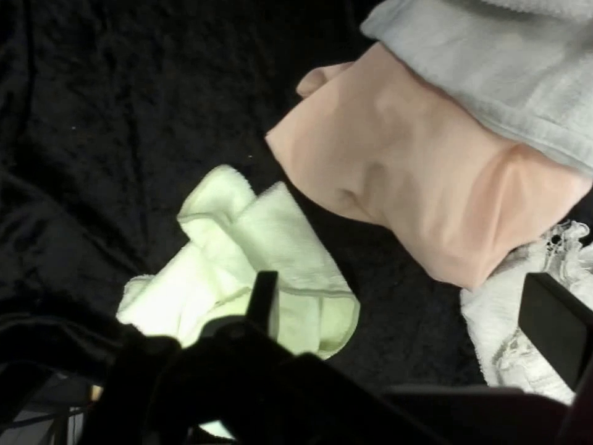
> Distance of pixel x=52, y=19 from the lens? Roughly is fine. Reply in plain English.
Pixel x=52, y=19 appears at a camera distance of 32 cm.
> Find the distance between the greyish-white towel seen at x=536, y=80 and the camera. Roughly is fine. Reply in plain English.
The z-distance from the camera to the greyish-white towel seen at x=536, y=80 is 28 cm.
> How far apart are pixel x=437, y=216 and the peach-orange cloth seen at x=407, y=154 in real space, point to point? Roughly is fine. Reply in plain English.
The 3D distance between pixel x=437, y=216 and the peach-orange cloth seen at x=407, y=154 comes to 4 cm.
